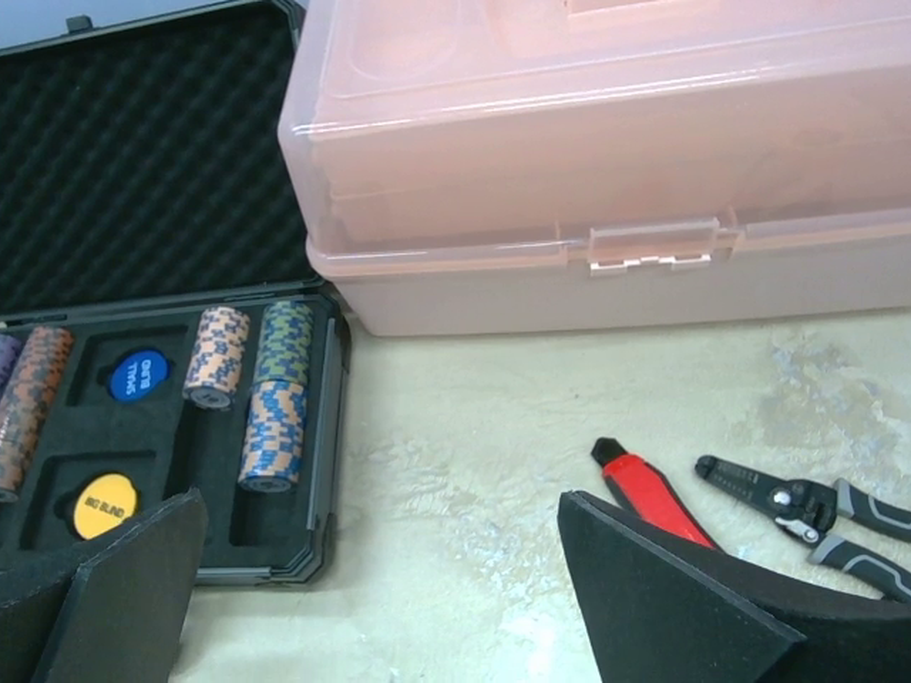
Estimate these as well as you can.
Looking down the gripper's axis, how far ahead of the tips is the pink box near (578,164)?
23.1 cm
Question for the scene: gripper goes 40 cm ahead in its facing direction — is the blue disc near (143,370) still beyond it?
no
fingers to the yellow disc near (106,505) how far
36.4 cm
Lateral offset direction of the pink box near (578,164) relative to the TCP: left or right?
right
